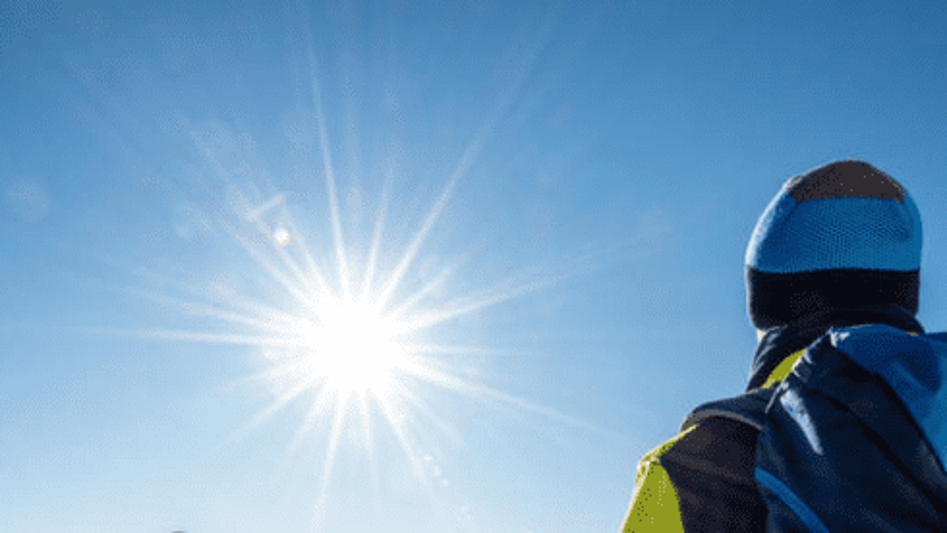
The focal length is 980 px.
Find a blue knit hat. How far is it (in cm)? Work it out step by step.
Position in the image: (833, 246)
Edge pixels: (748, 286), (915, 207)
Size in pixels = √((915 − 748)² + (286 − 207)²) = 185 px
Physical size ≈ 22.0 cm
Depth = focal length × physical size / size in pixels = 980 × 22.0 / 185 = 116.5 cm
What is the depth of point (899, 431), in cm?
88.7
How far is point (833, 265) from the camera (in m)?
1.156
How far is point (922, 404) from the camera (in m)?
0.886
